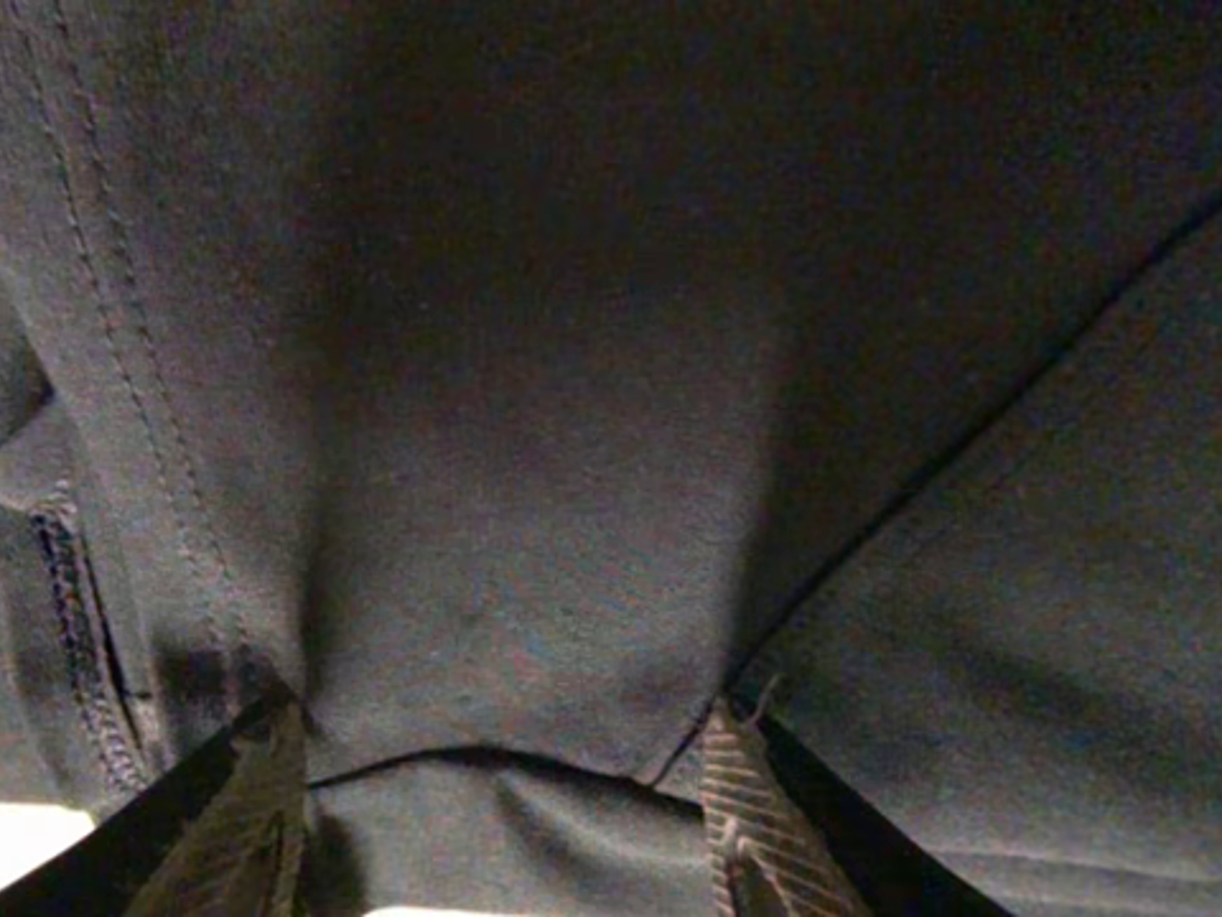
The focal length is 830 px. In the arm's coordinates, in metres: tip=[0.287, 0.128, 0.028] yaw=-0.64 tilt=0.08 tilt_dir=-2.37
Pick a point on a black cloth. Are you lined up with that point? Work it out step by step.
Black cloth: at (540, 383)
Where the gripper would land: (506, 690)
Error right in the image: about 0.003 m
Error up in the image: about 0.041 m
Image right, in the arm's axes = (cos(yaw), sin(yaw)) = (cos(-0.64), sin(-0.64)) = (0.802, -0.597)
Image up, in the arm's axes = (-sin(yaw), cos(yaw)) = (0.597, 0.802)
Move = error right * image right + error up * image up = 0.003 * (0.802, -0.597) + 0.041 * (0.597, 0.802) = (0.027, 0.031) m
Goal = tip + move = (0.287, 0.128) + (0.027, 0.031) = (0.314, 0.159) m
Distance to move = sqrt(0.027^2 + 0.031^2) = 0.041 m
Lined up (within 0.02 m)? 0.041 >= 0.02, so no
